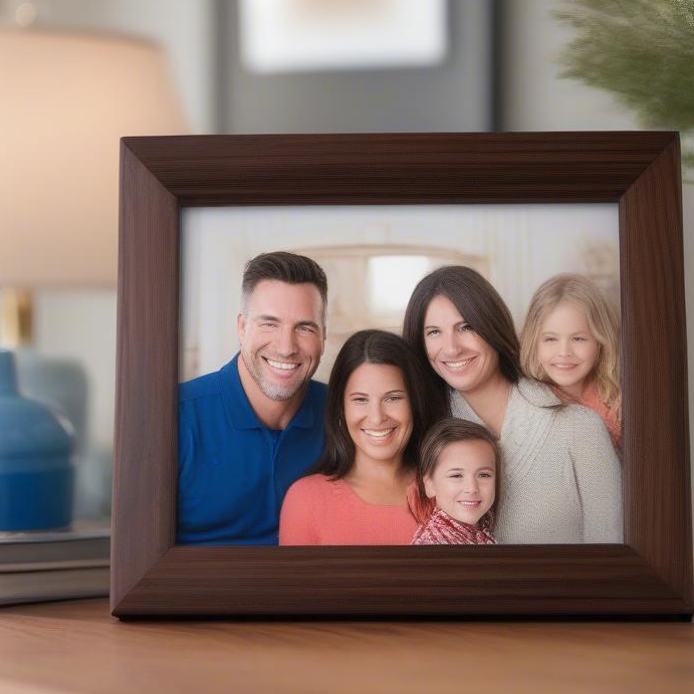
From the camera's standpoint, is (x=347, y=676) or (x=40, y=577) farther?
(x=40, y=577)

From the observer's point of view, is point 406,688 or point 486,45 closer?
point 406,688

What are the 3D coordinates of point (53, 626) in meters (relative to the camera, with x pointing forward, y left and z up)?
(0.82, 0.17, -0.16)

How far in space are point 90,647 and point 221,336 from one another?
20 centimetres

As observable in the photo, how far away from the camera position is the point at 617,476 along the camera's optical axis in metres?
0.81

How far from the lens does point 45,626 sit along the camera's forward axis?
82cm

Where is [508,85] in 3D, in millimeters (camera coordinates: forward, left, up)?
(2067, -238, 384)

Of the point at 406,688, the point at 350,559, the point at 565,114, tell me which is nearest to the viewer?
the point at 406,688

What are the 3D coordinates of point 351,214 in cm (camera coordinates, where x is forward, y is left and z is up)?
(84, 0, 8)

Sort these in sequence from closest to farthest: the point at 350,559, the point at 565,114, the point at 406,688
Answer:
the point at 406,688
the point at 350,559
the point at 565,114

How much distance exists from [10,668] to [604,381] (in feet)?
1.19

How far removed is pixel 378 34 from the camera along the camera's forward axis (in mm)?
2175

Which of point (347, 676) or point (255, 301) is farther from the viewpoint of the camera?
point (255, 301)

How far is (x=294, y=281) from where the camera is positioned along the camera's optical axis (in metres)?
0.84

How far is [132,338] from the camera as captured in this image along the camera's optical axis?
33.3 inches

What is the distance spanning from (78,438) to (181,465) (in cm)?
58

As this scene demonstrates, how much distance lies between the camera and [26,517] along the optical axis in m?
1.00

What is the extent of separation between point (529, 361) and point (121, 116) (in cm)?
79

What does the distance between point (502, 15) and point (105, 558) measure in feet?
4.38

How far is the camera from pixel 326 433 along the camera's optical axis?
833 millimetres

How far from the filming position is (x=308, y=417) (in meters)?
0.84

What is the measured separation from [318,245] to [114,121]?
699mm

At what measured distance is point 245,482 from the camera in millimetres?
829
